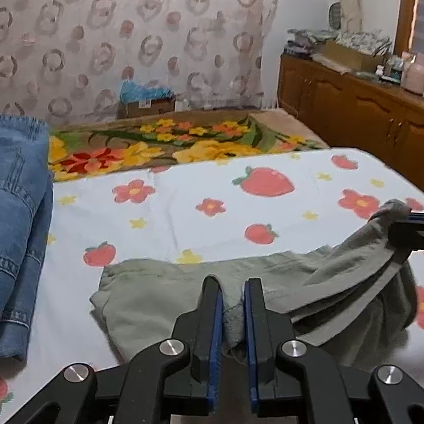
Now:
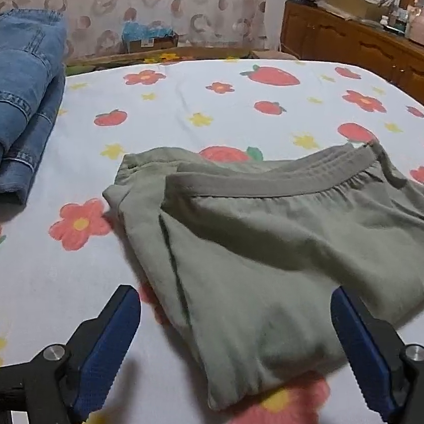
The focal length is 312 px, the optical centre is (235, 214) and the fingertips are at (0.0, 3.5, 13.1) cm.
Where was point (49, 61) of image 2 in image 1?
[31, 196]
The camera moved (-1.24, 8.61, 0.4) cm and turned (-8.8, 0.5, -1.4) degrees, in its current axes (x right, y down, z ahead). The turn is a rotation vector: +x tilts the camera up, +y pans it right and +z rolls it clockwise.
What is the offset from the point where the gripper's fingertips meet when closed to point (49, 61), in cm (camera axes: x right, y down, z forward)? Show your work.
Same point in image 1: (31, 196)
Lens distortion: too large to triangulate
Depth ≈ 22.9 cm
Right of the camera ≈ -17.4 cm
Down from the camera ≈ -14.5 cm
Offset = (right, down, depth) − fingertips = (-17.4, -14.5, 22.9) − (0.0, 3.5, 13.1) = (-17.4, -18.0, 9.8) cm
Is that point where the fingertips would close? no
